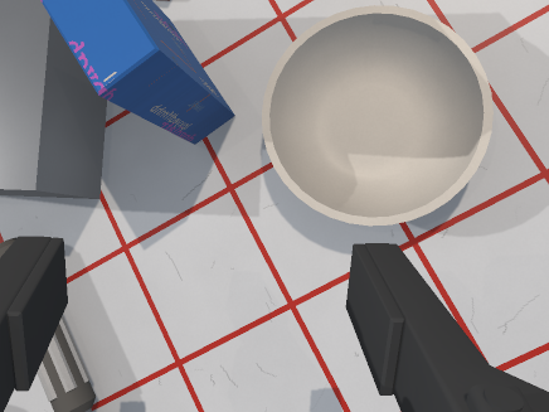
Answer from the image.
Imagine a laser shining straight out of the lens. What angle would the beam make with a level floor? 80°
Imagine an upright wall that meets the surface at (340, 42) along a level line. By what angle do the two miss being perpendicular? 54°
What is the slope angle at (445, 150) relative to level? 45°
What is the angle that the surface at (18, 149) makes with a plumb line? 90°
